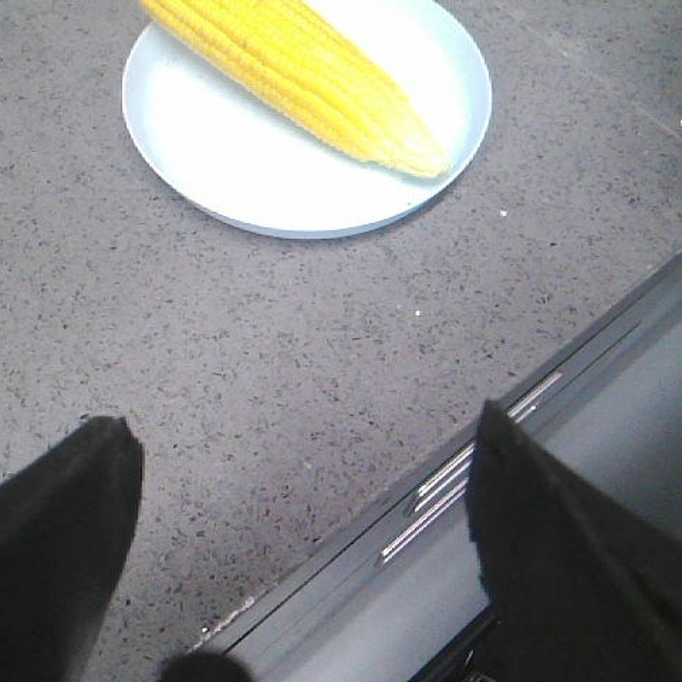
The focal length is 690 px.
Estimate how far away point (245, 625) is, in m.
0.266
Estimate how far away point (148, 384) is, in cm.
29.1
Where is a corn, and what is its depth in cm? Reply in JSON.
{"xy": [273, 46], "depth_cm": 32.2}
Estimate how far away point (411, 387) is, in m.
0.293
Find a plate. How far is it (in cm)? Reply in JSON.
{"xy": [223, 148], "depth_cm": 35.0}
